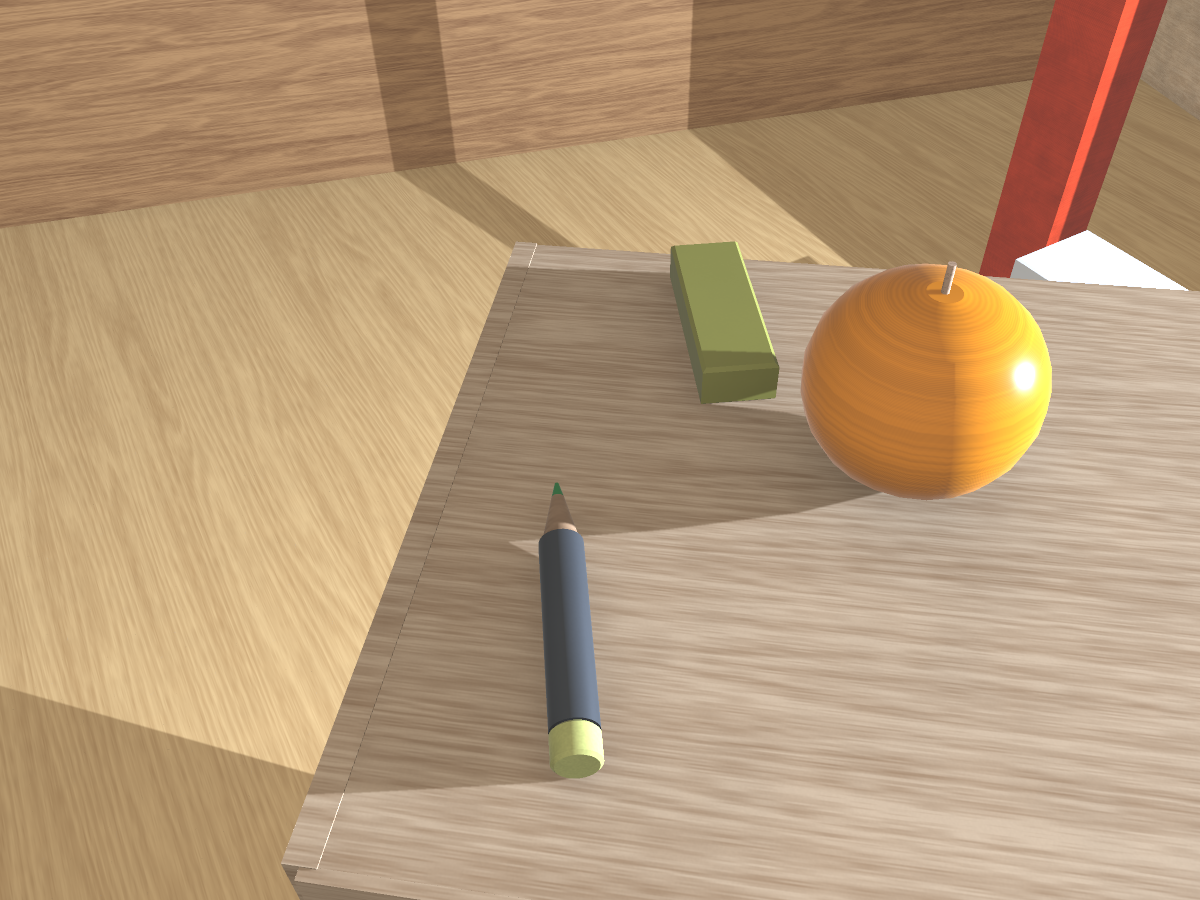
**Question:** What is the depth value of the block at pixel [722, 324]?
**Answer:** 393 mm

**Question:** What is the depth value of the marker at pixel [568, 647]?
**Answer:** 294 mm

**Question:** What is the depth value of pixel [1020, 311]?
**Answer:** 317 mm

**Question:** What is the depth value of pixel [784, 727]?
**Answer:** 291 mm

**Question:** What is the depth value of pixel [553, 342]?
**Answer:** 415 mm

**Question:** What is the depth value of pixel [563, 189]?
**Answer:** 3291 mm

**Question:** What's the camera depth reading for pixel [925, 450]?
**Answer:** 309 mm

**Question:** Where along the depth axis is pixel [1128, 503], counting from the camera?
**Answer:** 348 mm

